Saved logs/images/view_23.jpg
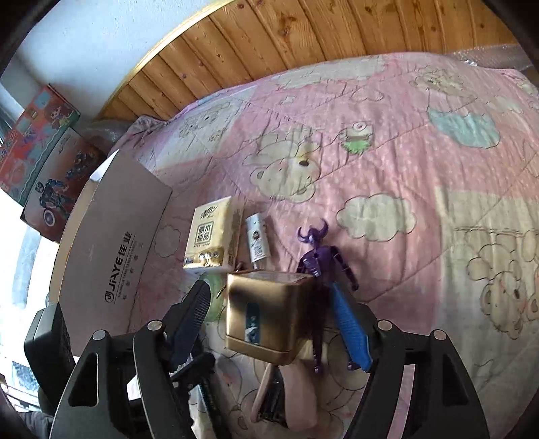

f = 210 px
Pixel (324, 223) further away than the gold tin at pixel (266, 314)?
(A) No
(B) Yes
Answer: B
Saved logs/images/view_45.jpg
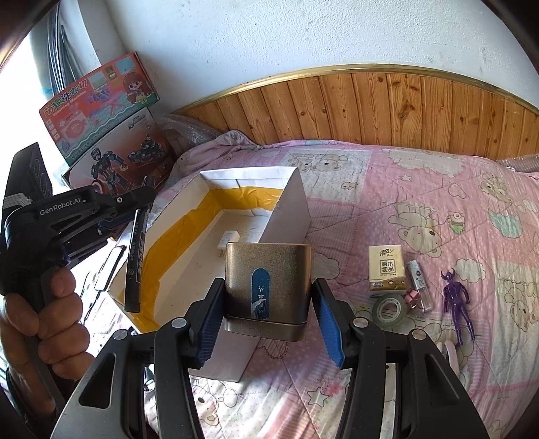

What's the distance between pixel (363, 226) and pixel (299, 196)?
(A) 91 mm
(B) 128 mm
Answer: B
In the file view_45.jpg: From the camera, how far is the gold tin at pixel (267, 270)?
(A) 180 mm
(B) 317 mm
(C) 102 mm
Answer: C
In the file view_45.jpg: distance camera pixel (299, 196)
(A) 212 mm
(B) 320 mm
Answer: B
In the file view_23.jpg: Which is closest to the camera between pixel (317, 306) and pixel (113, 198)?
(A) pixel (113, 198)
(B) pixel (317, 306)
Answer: B
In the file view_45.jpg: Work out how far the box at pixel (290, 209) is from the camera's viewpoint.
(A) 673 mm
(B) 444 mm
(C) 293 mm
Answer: C
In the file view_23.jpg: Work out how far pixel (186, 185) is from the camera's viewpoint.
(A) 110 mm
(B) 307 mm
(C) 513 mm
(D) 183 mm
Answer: B
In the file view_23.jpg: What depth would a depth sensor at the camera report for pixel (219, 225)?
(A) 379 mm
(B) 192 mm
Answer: B
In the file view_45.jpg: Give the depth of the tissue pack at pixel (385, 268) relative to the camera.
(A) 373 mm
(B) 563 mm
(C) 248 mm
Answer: C
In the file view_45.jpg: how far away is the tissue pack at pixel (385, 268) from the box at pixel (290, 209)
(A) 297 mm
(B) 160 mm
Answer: B
